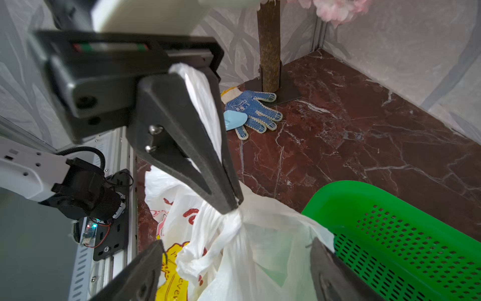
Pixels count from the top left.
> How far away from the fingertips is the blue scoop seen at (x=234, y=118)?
41.0 centimeters
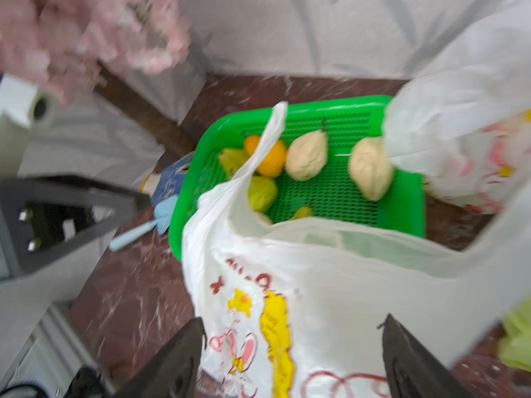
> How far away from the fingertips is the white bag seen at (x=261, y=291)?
11.0 centimeters
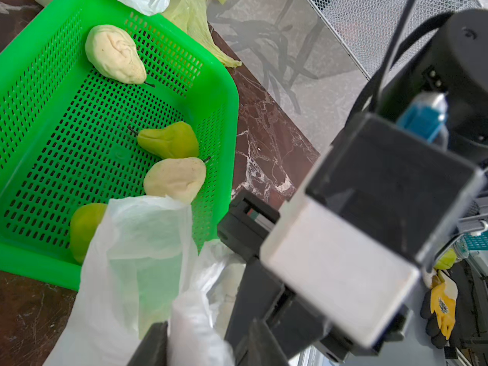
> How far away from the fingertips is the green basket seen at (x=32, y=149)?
31.6 centimeters
